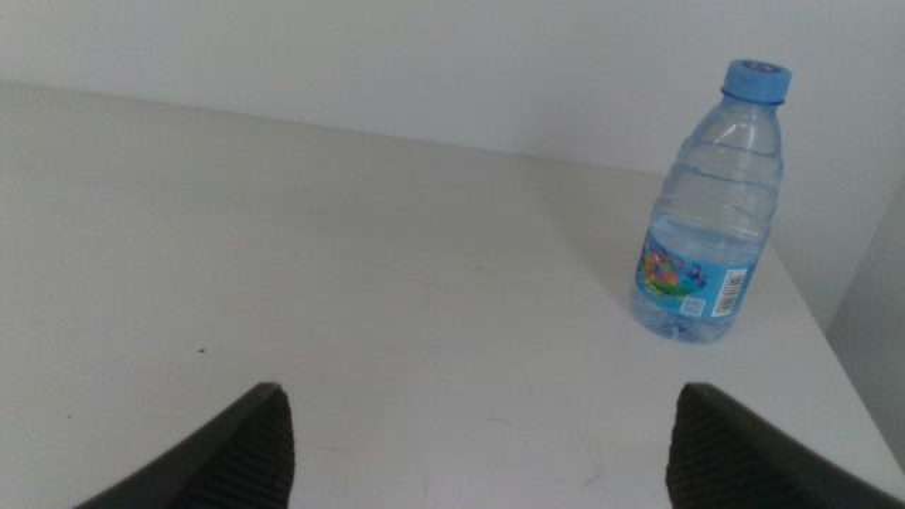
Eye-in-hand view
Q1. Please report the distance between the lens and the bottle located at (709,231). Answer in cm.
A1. 36cm

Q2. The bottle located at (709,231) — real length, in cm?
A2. 17cm

